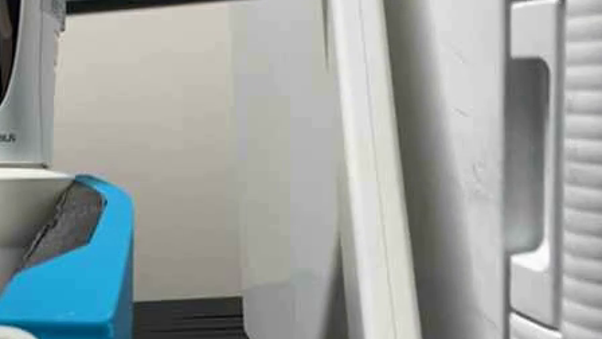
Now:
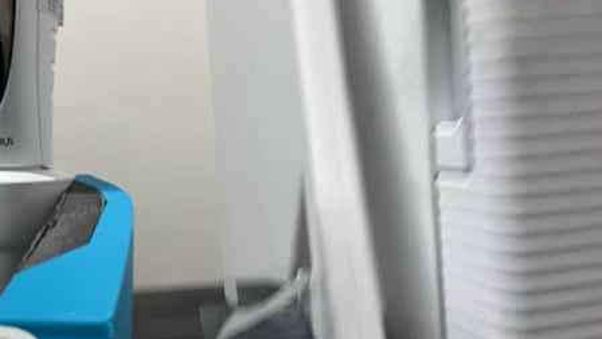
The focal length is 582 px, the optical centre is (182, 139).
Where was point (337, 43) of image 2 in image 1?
[394, 141]
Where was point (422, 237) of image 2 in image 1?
out of view
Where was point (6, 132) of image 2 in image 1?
moved
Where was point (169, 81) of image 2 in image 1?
[192, 78]
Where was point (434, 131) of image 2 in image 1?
[510, 257]
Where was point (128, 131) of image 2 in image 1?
[147, 129]
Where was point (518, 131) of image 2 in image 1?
out of view
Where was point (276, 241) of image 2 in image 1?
[303, 303]
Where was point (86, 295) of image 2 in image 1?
on the gripper
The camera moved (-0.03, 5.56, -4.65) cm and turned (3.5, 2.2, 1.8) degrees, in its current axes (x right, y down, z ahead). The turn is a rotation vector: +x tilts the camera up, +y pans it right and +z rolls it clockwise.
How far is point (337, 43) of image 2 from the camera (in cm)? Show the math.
Same point in image 1: (394, 141)
Lens distortion: small
Corrected for the turn = (394, 141) rotated by (-3.5, -2.2, -1.8) degrees = (370, 170)
Shift in y = 170 − 43 = 127 px
Pixels from centre = 170 − 139 = 31 px
Depth = (focal length × move down − pixels from centre × move ahead) / shift = (582 × 5.56 − 31 × (-4.65)) / 127 = (3235.92 − (-144.15)) / 127 = 3380.07 / 127 = 26.6 cm
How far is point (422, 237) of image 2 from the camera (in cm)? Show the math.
Same point in image 1: out of view, so can't triangulate
Depth ≈ 27.3 cm
